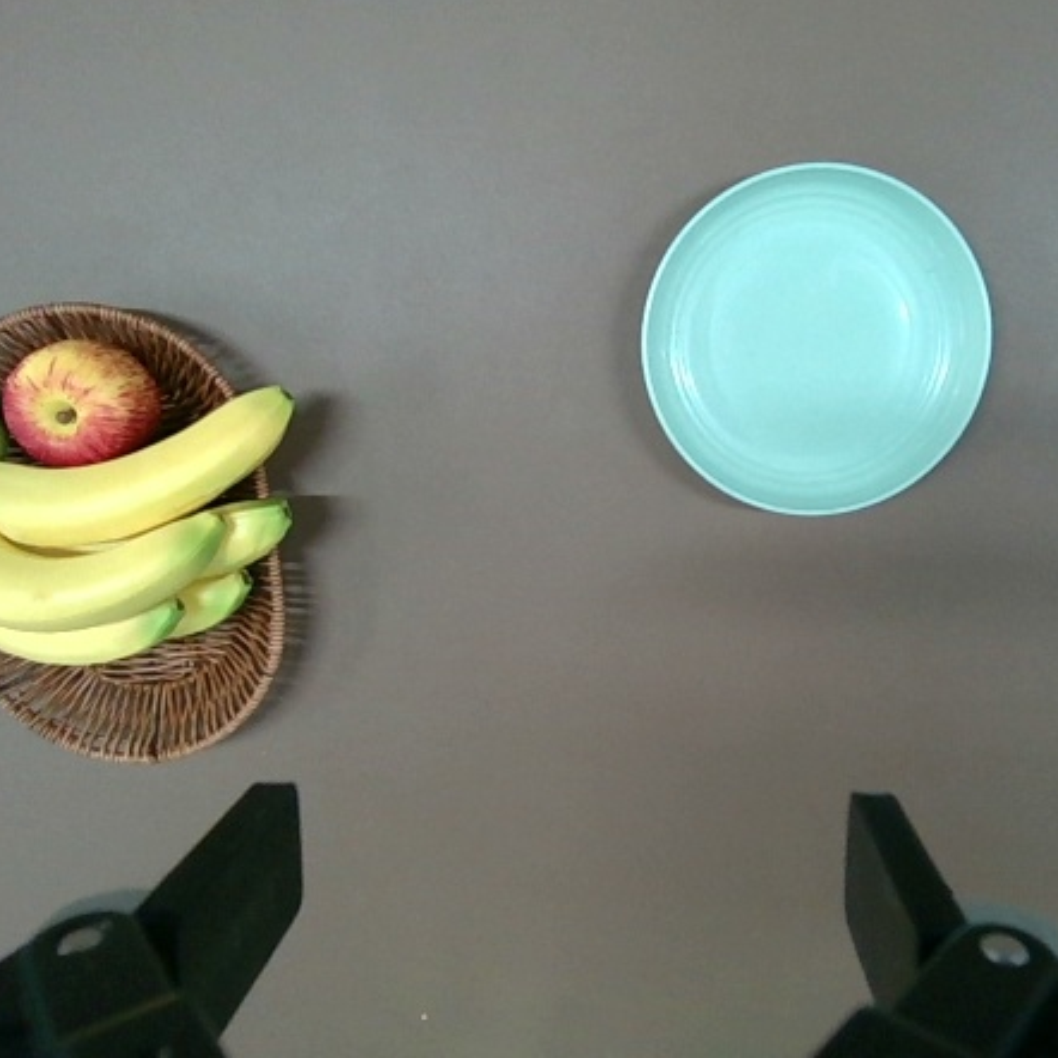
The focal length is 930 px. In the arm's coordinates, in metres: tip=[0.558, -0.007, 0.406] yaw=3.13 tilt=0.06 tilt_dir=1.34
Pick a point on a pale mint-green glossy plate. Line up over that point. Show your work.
Pale mint-green glossy plate: pixel (815, 317)
Spot straight below the gripper: (626, 499)
Error right in the picture ≈ 0.113 m
Error up in the picture ≈ 0.108 m
Picture right, in the arm's axes = (cos(yaw), sin(yaw)) = (cos(3.13), sin(3.13)) = (-1.000, 0.012)
Picture up, in the arm's axes = (-sin(yaw), cos(yaw)) = (-0.012, -1.000)
Move = error right × picture right + error up × picture up = 0.113 × (-1.000, 0.012) + 0.108 × (-0.012, -1.000) = (-0.114, -0.107) m
Target = tip + move = (0.558, -0.007) + (-0.114, -0.107) = (0.444, -0.114) m
Distance to move = √((-0.114)² + (-0.107)²) = 0.156 m
Lined up before moving (within 0.02 m)? 0.156 ≥ 0.02, so no
